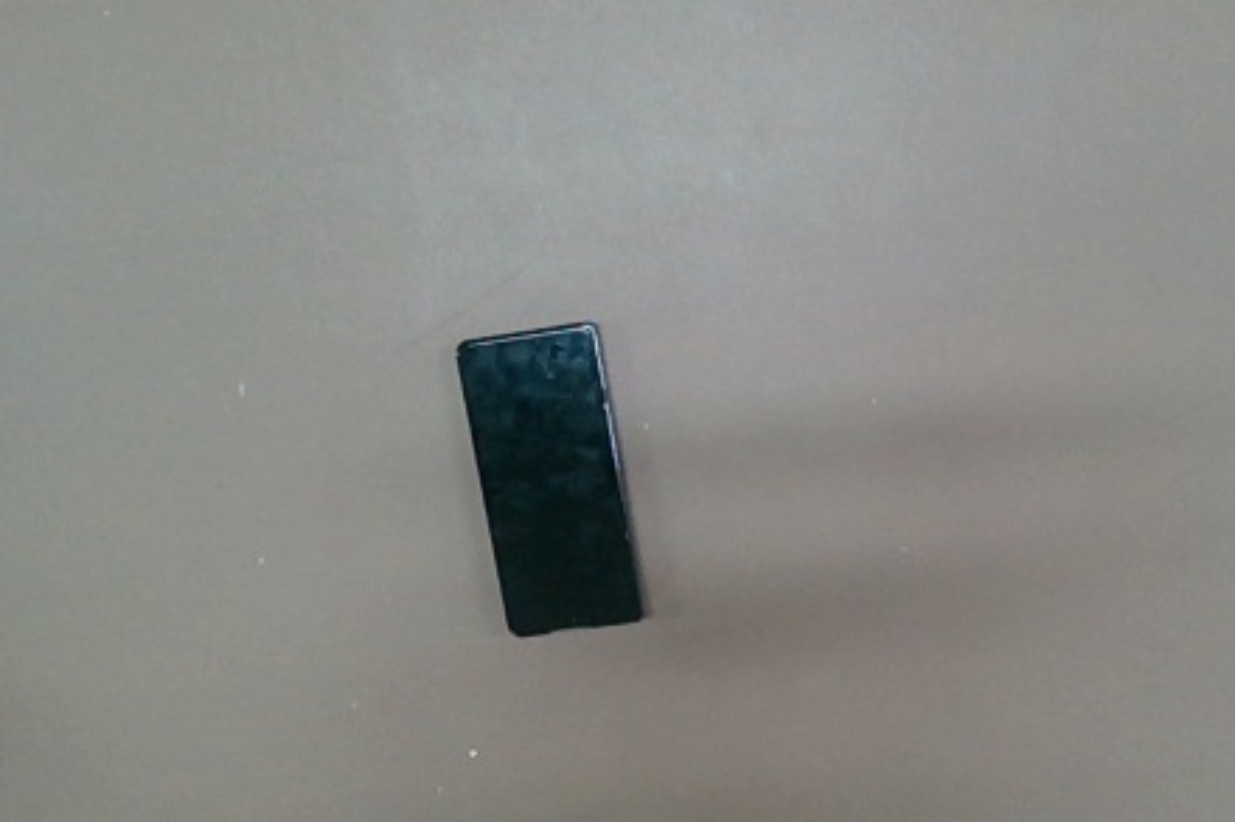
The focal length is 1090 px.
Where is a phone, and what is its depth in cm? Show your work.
Location: (531, 382)
Endpoints: (525, 333), (577, 626)
Size in pixels = sqrt((577 - 525)^2 + (626 - 333)^2) = 298 px
True size ≈ 15.5 cm
Distance = focal length * true size / size in pixels = 1090 * 15.5 / 298 = 56.7 cm
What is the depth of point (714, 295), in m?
0.550
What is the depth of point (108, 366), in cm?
55.1
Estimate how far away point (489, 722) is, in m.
0.591
